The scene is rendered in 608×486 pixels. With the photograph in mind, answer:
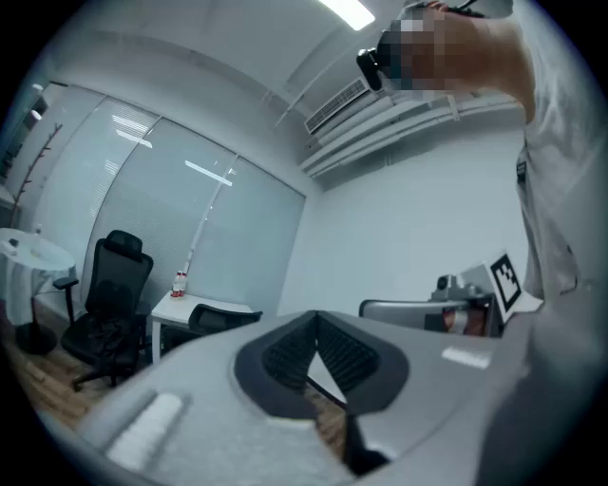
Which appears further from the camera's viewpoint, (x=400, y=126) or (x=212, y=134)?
(x=212, y=134)

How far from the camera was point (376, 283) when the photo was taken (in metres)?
1.043

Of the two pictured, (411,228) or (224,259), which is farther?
(224,259)

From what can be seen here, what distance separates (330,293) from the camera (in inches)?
53.13

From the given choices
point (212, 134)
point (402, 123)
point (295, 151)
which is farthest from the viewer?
point (295, 151)

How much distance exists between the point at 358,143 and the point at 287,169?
0.941 meters

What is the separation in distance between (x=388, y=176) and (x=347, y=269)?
41.11 inches

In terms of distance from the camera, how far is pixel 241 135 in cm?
140.6

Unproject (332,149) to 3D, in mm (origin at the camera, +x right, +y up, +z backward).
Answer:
(307, 1088, -1490)

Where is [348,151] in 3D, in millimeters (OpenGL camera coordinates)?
(477, 1049, -1453)

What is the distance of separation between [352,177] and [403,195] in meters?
0.774

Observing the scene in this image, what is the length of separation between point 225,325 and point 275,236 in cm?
122.0

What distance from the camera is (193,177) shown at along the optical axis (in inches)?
44.21

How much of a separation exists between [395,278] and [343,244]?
630 millimetres

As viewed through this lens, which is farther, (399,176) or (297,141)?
(297,141)

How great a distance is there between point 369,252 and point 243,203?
1.345 m

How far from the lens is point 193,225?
44.76 inches

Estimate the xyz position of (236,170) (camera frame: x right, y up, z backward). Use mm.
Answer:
(-779, 797, -1392)

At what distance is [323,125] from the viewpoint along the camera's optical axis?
1328 millimetres

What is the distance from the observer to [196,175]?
3.738 ft

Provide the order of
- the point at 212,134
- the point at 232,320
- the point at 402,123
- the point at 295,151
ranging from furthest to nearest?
the point at 295,151 > the point at 212,134 > the point at 402,123 > the point at 232,320

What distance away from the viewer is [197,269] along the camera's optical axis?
1133mm

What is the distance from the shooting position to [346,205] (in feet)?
5.304
